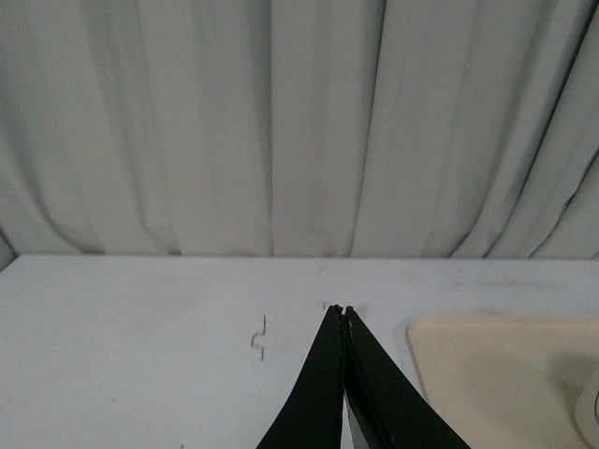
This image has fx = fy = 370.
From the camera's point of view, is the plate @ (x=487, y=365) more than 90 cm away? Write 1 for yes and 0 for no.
0

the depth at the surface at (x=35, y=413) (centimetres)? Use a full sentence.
The camera is separated from the surface at (x=35, y=413) by 35.7 cm.

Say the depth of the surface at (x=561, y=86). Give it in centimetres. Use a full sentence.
The surface at (x=561, y=86) lies at roughly 43.7 cm from the camera.

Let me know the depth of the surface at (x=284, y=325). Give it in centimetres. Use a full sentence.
The surface at (x=284, y=325) is at a depth of 46.6 cm.

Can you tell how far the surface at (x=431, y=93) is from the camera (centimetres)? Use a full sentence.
Measured from the camera, the surface at (x=431, y=93) is 42.7 cm away.

